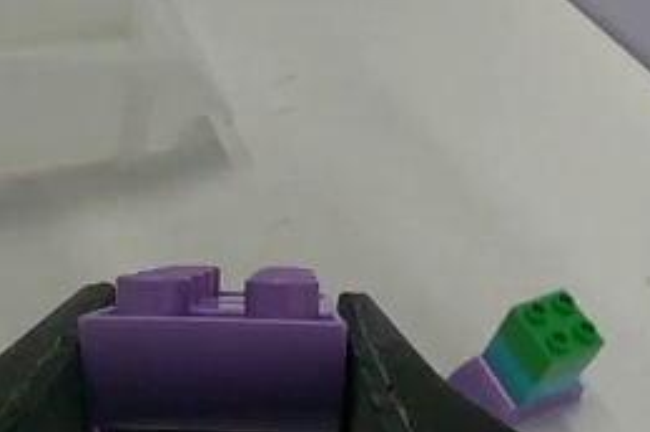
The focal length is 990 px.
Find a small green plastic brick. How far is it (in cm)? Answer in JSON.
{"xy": [548, 332], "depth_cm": 43.0}
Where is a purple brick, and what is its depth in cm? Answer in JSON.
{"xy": [197, 365], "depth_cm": 11.8}
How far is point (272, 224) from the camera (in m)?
0.520
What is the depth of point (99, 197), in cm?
51.2
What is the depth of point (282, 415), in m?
0.118
